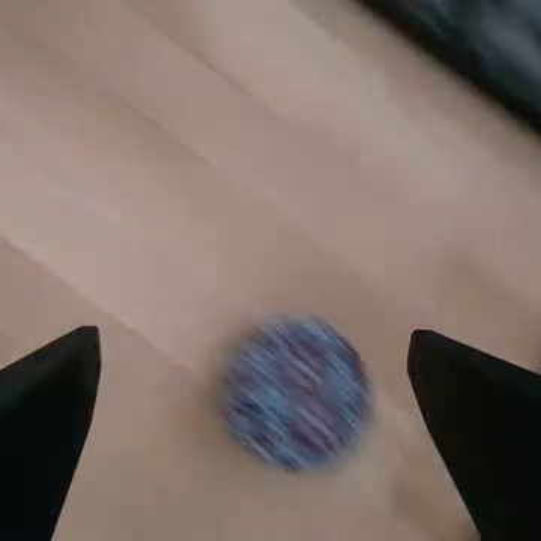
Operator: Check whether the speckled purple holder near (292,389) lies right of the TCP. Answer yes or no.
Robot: Yes
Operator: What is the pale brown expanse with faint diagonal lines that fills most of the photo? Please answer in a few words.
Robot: A wooden surface.
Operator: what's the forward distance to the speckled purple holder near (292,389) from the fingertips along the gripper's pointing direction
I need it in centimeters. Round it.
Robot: ~8 centimeters
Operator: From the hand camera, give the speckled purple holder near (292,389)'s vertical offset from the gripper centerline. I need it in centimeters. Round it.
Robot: 7 centimeters down
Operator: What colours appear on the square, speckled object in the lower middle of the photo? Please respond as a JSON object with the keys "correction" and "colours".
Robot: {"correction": "The speckled object is round, not square.", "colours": ["blue", "purple"]}
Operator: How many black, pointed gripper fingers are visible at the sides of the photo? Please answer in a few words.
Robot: Two gripper fingers.
